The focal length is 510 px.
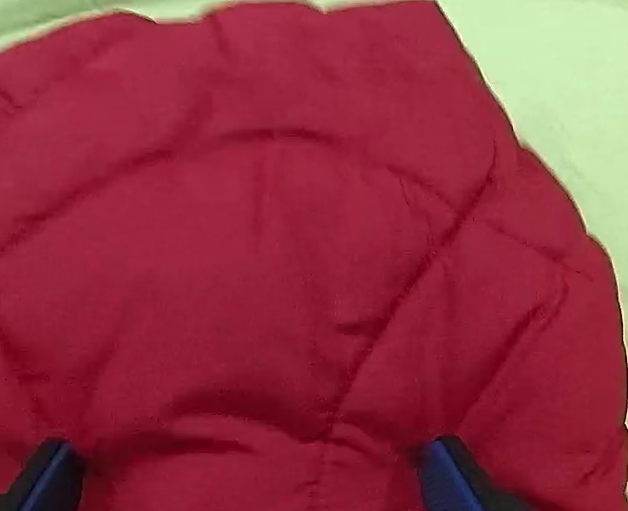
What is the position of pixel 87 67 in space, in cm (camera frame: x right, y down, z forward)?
(-9.9, -8.8, 20.7)

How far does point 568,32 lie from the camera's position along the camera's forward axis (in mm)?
356

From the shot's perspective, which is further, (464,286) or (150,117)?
(150,117)

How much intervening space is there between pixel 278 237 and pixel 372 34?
0.13 m

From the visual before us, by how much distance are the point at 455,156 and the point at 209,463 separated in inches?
4.49

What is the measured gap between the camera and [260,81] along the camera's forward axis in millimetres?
174

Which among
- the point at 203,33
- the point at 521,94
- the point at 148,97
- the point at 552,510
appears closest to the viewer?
the point at 552,510

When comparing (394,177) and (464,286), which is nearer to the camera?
(464,286)

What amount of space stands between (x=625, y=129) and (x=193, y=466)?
31.6cm

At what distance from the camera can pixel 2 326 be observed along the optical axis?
11.3 centimetres

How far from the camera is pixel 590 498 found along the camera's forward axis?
3.44 inches

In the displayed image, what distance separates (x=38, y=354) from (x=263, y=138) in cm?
8.8

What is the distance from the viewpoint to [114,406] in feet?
0.33

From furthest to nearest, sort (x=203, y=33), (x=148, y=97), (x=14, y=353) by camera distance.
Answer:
1. (x=203, y=33)
2. (x=148, y=97)
3. (x=14, y=353)

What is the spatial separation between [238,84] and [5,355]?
4.58 inches

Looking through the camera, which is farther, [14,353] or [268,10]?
[268,10]

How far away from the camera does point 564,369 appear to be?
10.3 centimetres

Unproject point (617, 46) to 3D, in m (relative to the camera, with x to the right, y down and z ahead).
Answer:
(0.252, -0.174, 0.343)

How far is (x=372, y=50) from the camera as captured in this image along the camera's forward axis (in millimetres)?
200

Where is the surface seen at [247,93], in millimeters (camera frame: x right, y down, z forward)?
(-21, -55, 168)

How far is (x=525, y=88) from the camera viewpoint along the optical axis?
313 millimetres

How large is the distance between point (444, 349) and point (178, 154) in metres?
0.09

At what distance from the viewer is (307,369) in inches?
4.19
